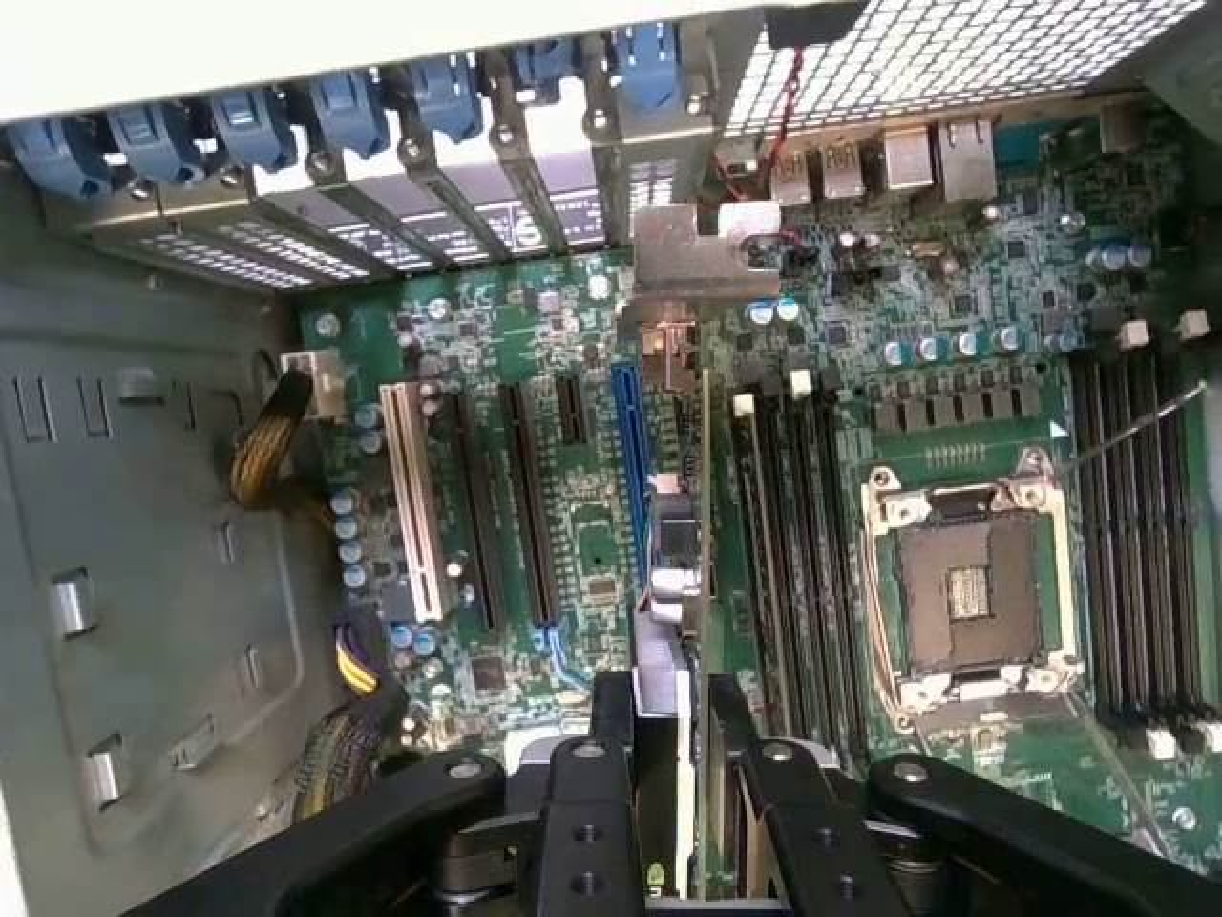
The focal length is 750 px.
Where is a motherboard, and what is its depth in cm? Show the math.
Position in the image: (961, 577)
Edges: (333, 503), (1203, 491)
Size in the image = √((1203 - 333)² + (503 - 491)²) = 870 px
True size ≈ 31.7 cm
Distance = focal length × true size / size in the image = 750 × 31.7 / 870 = 27.3 cm
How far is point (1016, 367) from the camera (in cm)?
26.8
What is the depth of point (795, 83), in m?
0.188
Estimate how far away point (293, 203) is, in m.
0.173
